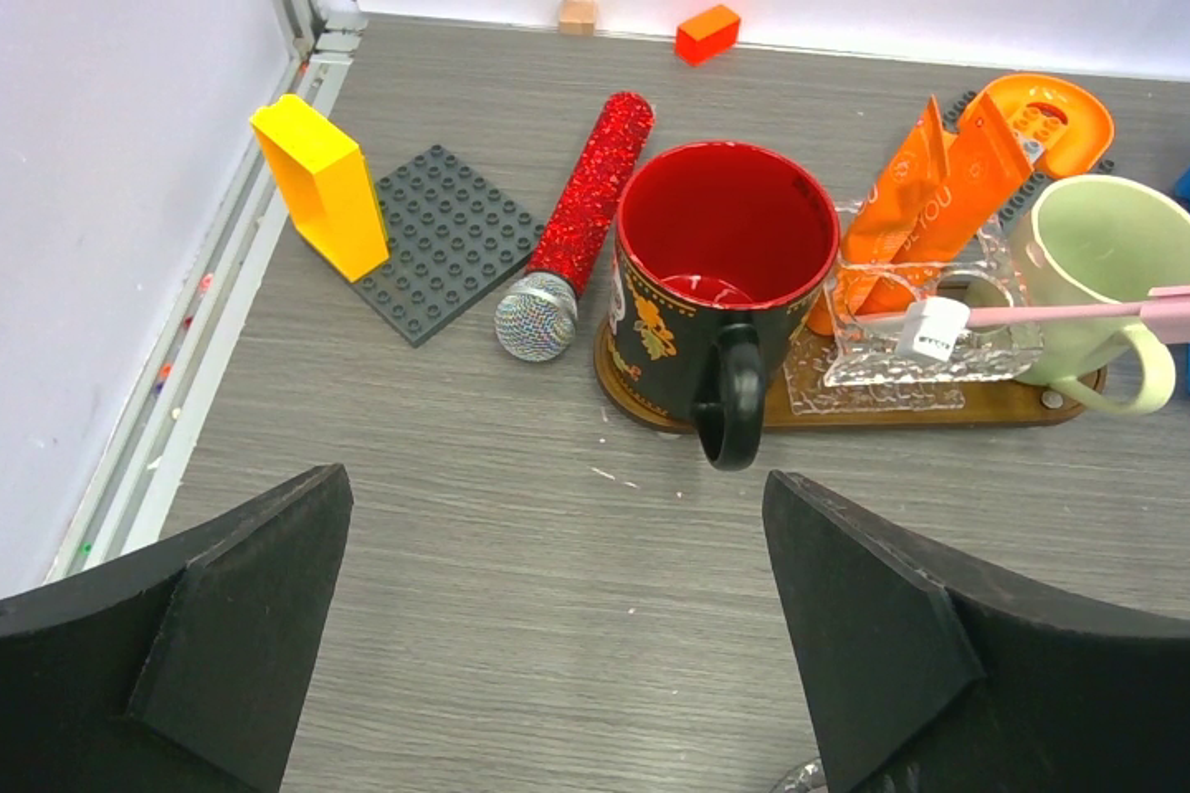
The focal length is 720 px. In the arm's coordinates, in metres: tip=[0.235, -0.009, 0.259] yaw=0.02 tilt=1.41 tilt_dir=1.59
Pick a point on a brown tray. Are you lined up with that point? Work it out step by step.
Brown tray: pixel (1002, 403)
Spot straight below the gripper: (557, 682)
Gap right in the picture: about 0.258 m
Gap up in the picture: about 0.146 m
Picture right, in the arm's axes = (cos(yaw), sin(yaw)) = (cos(0.02), sin(0.02)) = (1.000, 0.020)
Picture up, in the arm's axes = (-sin(yaw), cos(yaw)) = (-0.020, 1.000)
Move = gap right * picture right + gap up * picture up = 0.258 * (1.000, 0.020) + 0.146 * (-0.020, 1.000) = (0.255, 0.151) m
New position = tip + move = (0.235, -0.009) + (0.255, 0.151) = (0.490, 0.142) m
Distance to move = sqrt(0.255^2 + 0.151^2) = 0.296 m
Lined up (within 0.02 m)? 0.296 >= 0.02, so no
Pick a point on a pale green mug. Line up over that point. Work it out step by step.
Pale green mug: pixel (1109, 243)
Spot straight below the gripper: (557, 682)
Gap right in the picture: about 0.308 m
Gap up in the picture: about 0.215 m
Picture right, in the arm's axes = (cos(yaw), sin(yaw)) = (cos(0.02), sin(0.02)) = (1.000, 0.020)
Picture up, in the arm's axes = (-sin(yaw), cos(yaw)) = (-0.020, 1.000)
Move = gap right * picture right + gap up * picture up = 0.308 * (1.000, 0.020) + 0.215 * (-0.020, 1.000) = (0.304, 0.221) m
New position = tip + move = (0.235, -0.009) + (0.304, 0.221) = (0.539, 0.212) m
Distance to move = sqrt(0.304^2 + 0.221^2) = 0.376 m
Lined up already (within 0.02 m)? 0.376 >= 0.02, so no
